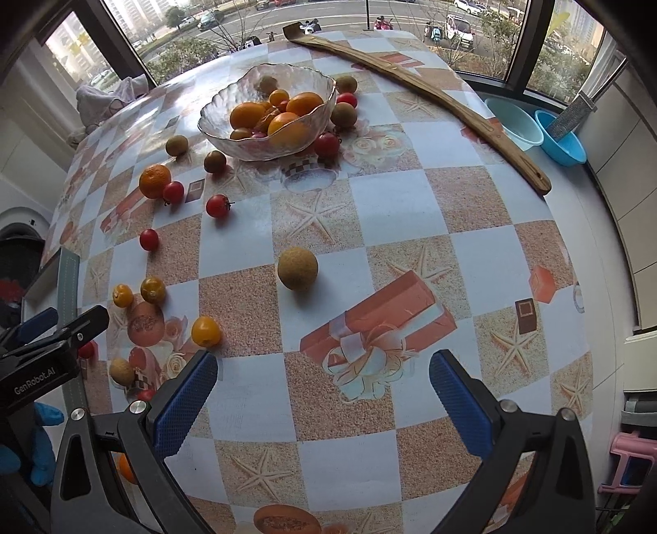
- please estimate depth for the long wooden stick at pixel <496, 138>
In centimetres, please.
- Roughly 17.6cm from the viewpoint.
- Not the length, the width: how wide is the tan round fruit at pixel <297, 264>? In centimetres, please.
- I'd estimate 2.6cm.
